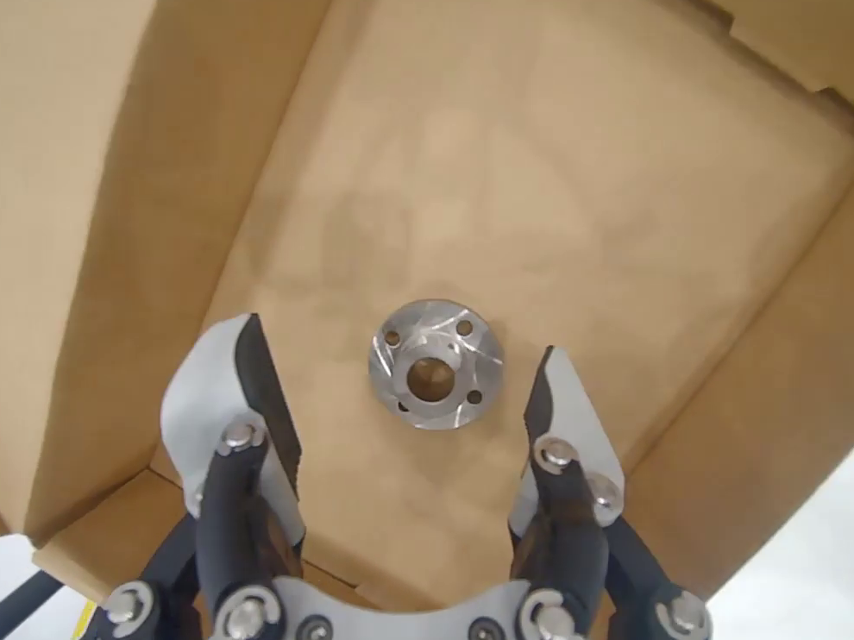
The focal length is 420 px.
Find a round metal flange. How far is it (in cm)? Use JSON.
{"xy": [435, 357], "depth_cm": 17.5}
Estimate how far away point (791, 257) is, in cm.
14.6
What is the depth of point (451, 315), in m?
0.169
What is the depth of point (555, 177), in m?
0.154
